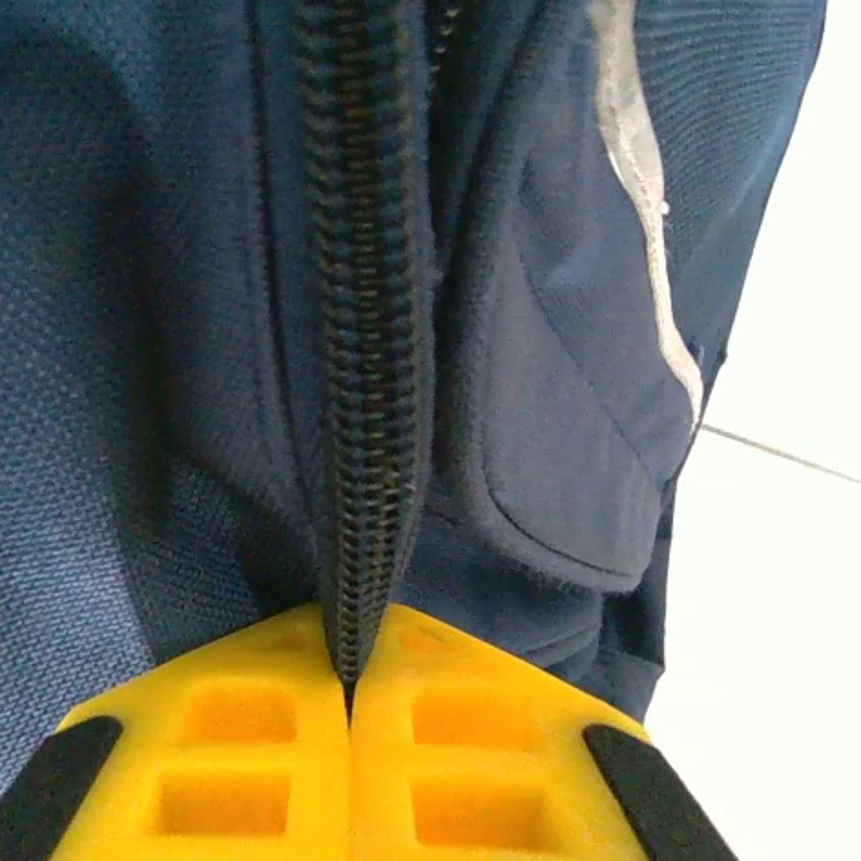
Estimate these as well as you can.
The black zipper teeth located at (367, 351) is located 48 mm from the end effector's fingertips.
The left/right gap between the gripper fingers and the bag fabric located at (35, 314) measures 30 mm to the left.
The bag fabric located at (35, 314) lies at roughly 67 mm from the camera.
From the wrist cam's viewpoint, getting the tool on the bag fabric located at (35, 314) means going up.
